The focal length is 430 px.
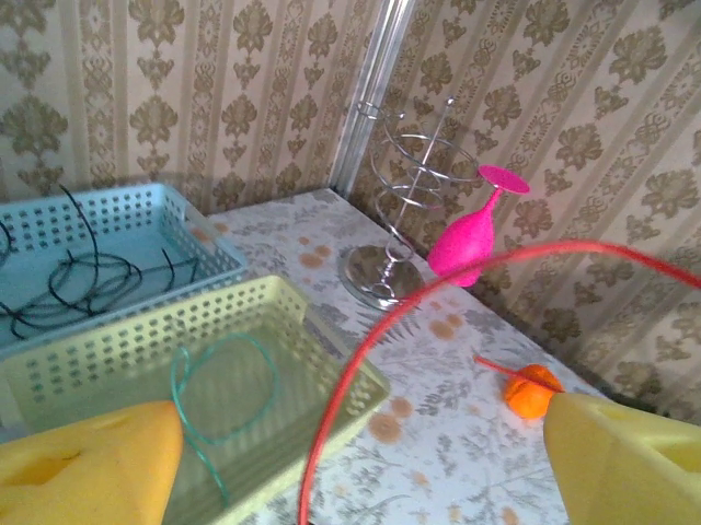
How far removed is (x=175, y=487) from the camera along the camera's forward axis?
379 millimetres

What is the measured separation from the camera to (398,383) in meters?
0.56

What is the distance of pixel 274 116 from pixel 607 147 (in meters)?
0.53

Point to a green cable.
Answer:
(175,383)

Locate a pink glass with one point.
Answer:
[470,236]

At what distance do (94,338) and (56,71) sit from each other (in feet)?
1.00

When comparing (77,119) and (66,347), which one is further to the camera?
(77,119)

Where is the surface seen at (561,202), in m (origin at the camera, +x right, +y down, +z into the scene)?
(0.337, -0.098, 0.690)

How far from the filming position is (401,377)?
569 millimetres

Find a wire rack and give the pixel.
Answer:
(378, 277)

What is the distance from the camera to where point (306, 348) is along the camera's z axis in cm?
51.8

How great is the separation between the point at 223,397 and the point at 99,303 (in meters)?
0.20

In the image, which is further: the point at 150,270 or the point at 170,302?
the point at 150,270

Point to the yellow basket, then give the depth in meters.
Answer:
(130, 339), 0.421 meters

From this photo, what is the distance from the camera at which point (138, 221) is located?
0.61 m

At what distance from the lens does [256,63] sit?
646mm

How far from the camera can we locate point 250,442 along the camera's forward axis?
0.43 meters

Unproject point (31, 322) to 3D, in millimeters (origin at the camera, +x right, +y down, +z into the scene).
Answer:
(-353, 64, 461)

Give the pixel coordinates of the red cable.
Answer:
(581,245)

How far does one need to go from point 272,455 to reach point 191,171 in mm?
455

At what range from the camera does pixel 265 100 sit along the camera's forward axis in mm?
700
